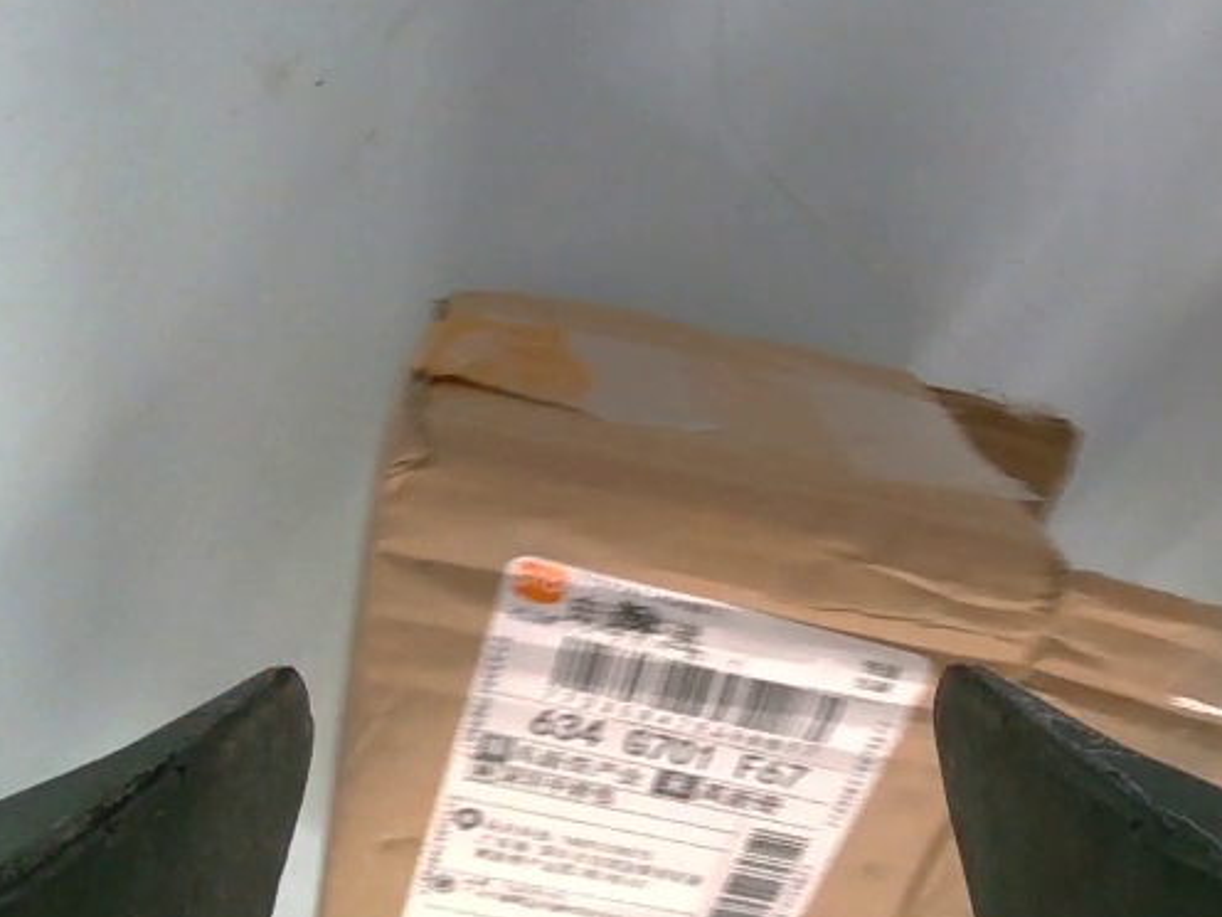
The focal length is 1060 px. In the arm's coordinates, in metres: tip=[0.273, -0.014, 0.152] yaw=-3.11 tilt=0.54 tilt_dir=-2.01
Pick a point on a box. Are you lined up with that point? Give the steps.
Box: pixel (705, 536)
Going straight down, the gripper lands at: (579, 608)
Gap right in the image ≈ 0.020 m
Gap up in the image ≈ 0.011 m
Image right, in the arm's axes = (cos(yaw), sin(yaw)) = (cos(-3.11), sin(-3.11)) = (-1.000, -0.032)
Image up, in the arm's axes = (-sin(yaw), cos(yaw)) = (0.032, -1.000)
Move = gap right × image right + gap up × image up = 0.020 × (-1.000, -0.032) + 0.011 × (0.032, -1.000) = (-0.020, -0.012) m
Target = tip + move = (0.273, -0.014) + (-0.020, -0.012) = (0.253, -0.026) m
Length of the move = √((-0.020)² + (-0.012)²) = 0.023 m
Lined up (within 0.02 m)? 0.023 ≥ 0.02, so no
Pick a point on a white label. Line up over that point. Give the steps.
White label: pixel (678, 733)
Going straight down, the gripper lands at: (579, 608)
Gap right in the image ≈ 0.017 m
Gap up in the image ≈ -0.027 m
Image right, in the arm's axes = (cos(yaw), sin(yaw)) = (cos(-3.11), sin(-3.11)) = (-1.000, -0.032)
Image up, in the arm's axes = (-sin(yaw), cos(yaw)) = (0.032, -1.000)
Move = gap right × image right + gap up × image up = 0.017 × (-1.000, -0.032) + (-0.027) × (0.032, -1.000) = (-0.018, 0.026) m
Target = tip + move = (0.273, -0.014) + (-0.018, 0.026) = (0.255, 0.012) m
Length of the move = √((-0.018)² + 0.026²) = 0.032 m
Lined up before moving (within 0.02 m)? 0.032 ≥ 0.02, so no
